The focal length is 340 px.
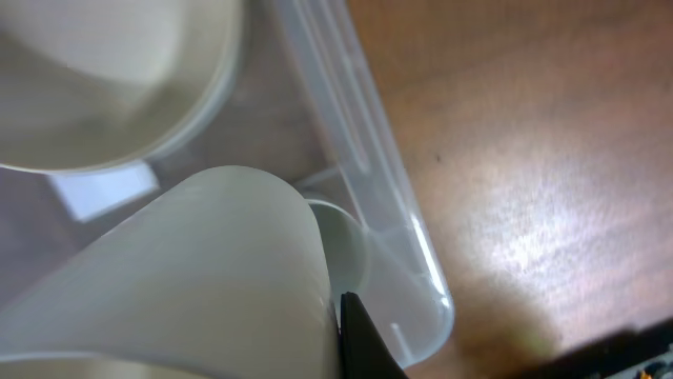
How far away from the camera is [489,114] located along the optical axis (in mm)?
298

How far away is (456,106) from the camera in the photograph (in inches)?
11.57

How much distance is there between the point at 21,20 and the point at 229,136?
0.505ft

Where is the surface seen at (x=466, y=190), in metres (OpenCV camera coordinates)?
(0.117, -0.001, 0.310)

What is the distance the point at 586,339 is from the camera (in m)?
0.356

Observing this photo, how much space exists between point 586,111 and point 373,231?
0.729 feet

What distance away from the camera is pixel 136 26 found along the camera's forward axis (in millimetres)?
233

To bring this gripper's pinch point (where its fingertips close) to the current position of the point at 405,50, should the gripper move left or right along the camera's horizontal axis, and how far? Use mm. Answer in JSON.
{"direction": "right", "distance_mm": 57}

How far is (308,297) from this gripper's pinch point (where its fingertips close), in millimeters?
26

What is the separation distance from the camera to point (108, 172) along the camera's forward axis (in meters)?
0.273

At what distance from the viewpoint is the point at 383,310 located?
12.71 inches

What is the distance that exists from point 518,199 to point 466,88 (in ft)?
0.377

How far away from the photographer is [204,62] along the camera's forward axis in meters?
0.229

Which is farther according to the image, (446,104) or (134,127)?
(446,104)

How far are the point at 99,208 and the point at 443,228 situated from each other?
0.971ft

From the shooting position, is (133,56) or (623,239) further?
(623,239)

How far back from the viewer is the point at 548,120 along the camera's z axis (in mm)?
305

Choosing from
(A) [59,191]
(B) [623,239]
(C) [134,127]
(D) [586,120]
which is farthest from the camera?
(B) [623,239]

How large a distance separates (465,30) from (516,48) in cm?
4.9

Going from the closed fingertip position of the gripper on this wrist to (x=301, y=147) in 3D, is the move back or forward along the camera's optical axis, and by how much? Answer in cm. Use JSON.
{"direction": "forward", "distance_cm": 19.1}

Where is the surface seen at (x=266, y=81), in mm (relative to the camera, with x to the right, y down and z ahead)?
(-57, -87, 273)

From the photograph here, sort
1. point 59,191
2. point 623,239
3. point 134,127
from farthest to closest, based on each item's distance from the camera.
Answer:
point 623,239, point 59,191, point 134,127

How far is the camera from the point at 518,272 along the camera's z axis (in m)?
0.332

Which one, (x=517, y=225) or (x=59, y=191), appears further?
(x=517, y=225)

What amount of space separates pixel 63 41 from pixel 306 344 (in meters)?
0.279

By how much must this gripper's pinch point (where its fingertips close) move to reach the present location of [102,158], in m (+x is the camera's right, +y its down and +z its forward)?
(-0.143, -0.053, 0.112)

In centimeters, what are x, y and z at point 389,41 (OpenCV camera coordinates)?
(4.2, -12.1, 27.8)
